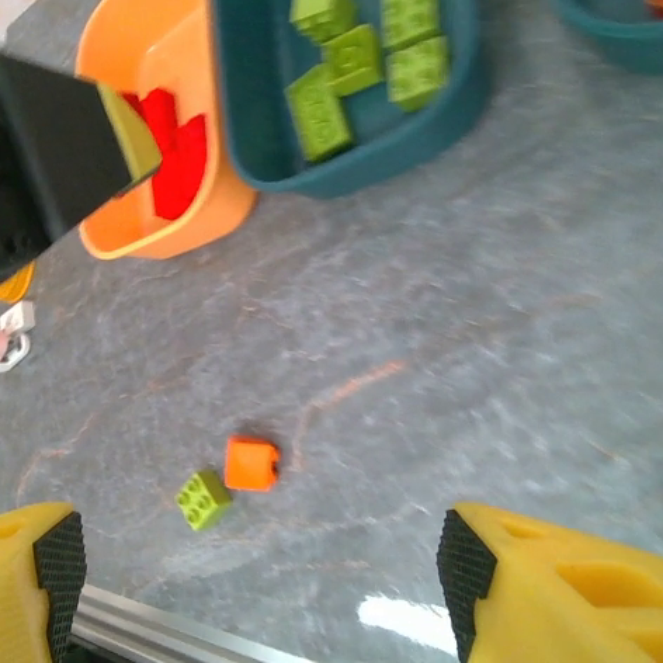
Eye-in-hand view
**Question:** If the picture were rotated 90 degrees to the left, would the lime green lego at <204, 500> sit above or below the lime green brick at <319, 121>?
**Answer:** Below.

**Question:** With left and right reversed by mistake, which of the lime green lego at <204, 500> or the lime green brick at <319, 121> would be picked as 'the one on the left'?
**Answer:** The lime green brick.

